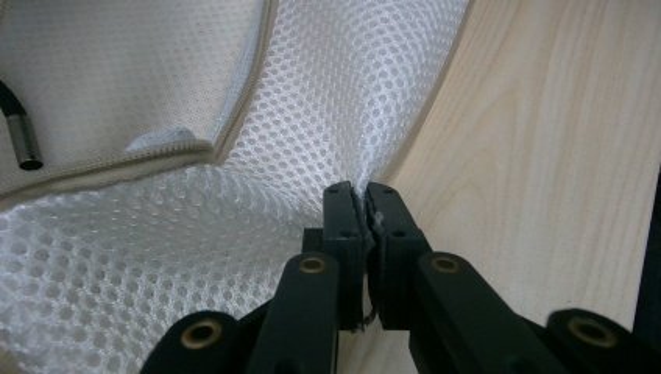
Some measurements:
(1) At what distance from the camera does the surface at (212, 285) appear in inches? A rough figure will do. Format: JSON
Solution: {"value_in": 3}
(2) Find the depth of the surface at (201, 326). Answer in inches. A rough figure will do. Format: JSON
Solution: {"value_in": 2}
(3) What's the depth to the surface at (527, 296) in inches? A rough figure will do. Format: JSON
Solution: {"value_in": 4}
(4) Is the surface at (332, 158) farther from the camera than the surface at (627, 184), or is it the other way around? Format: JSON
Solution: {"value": "surface at (627, 184)"}
